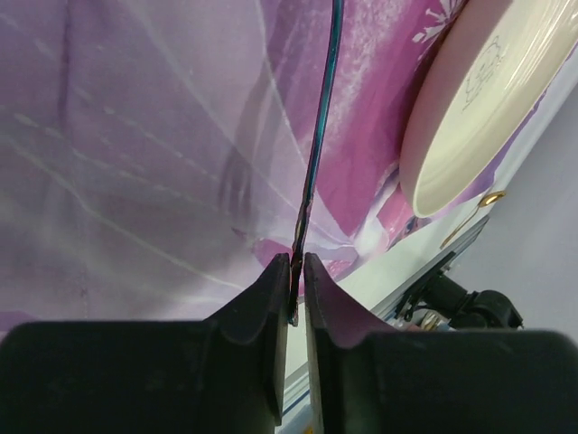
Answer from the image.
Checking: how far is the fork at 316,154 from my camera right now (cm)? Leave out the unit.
12.8
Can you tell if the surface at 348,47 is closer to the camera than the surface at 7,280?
Nope.
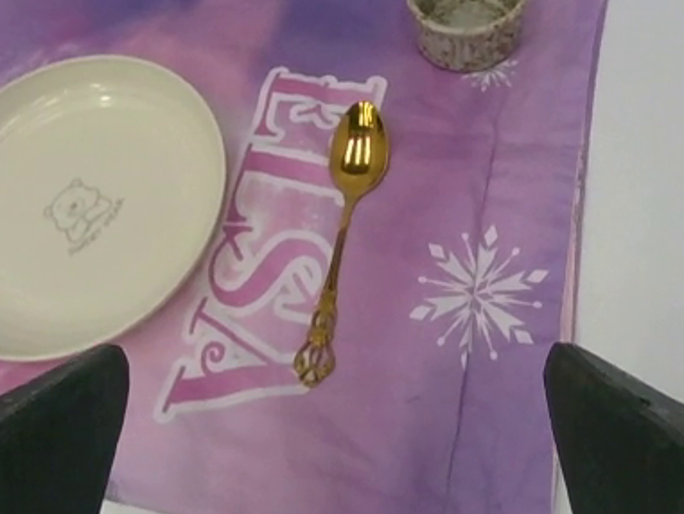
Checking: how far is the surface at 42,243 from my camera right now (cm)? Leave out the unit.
42.5
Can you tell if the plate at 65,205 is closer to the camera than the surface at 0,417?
Nope.
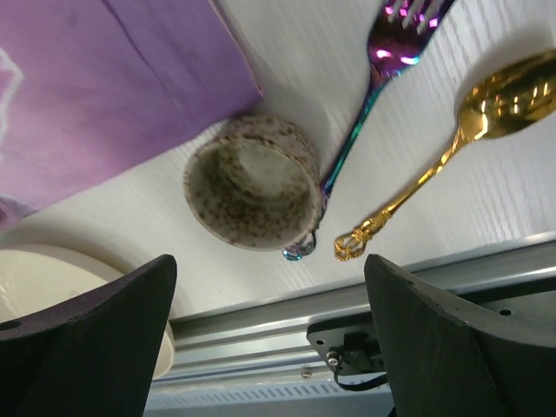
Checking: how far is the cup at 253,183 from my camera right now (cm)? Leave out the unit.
21.1
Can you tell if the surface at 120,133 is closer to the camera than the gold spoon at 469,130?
Nope.
